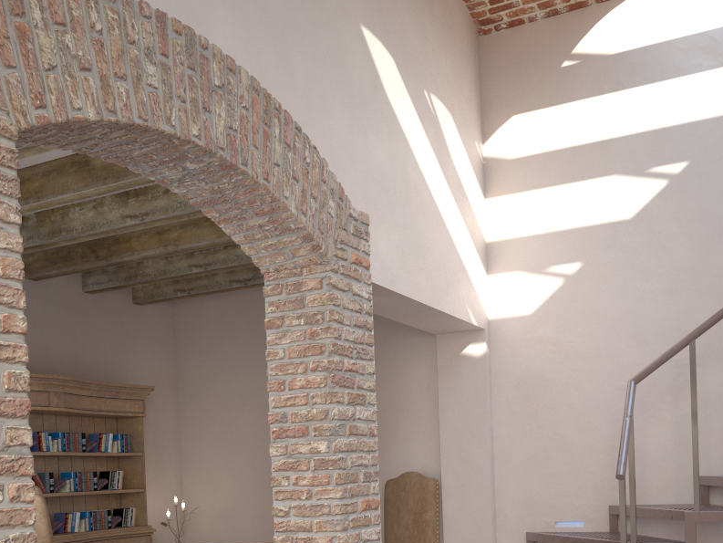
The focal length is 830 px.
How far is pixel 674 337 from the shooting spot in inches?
216

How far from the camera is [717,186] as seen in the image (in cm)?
558

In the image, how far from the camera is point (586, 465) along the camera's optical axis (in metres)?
5.57

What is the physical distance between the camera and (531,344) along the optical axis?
5.94 metres

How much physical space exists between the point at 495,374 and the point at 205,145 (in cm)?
329

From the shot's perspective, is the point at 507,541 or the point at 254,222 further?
the point at 507,541

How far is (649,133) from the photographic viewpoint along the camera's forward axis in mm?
5870

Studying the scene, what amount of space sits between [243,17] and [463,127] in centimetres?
259

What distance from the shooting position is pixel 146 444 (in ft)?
22.6

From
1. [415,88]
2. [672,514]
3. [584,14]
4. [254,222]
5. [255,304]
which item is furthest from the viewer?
[255,304]

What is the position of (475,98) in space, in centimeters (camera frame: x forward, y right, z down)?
(639, 82, -119)

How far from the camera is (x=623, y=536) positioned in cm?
413

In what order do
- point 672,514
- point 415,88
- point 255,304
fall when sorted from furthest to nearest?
1. point 255,304
2. point 415,88
3. point 672,514

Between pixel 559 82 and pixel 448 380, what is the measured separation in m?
2.19

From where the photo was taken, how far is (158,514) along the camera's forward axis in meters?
6.83

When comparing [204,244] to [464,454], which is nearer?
[204,244]

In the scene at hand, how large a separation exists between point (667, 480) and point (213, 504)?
3.79 m

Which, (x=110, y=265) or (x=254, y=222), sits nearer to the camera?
(x=254, y=222)

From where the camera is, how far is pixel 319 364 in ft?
13.2

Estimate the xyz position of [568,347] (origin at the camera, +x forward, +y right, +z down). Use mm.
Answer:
(5816, 1450, 514)

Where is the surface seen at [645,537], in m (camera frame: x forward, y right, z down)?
(4.85, 1.77, 1.60)

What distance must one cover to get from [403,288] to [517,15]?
2.56m

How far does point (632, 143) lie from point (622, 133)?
102mm
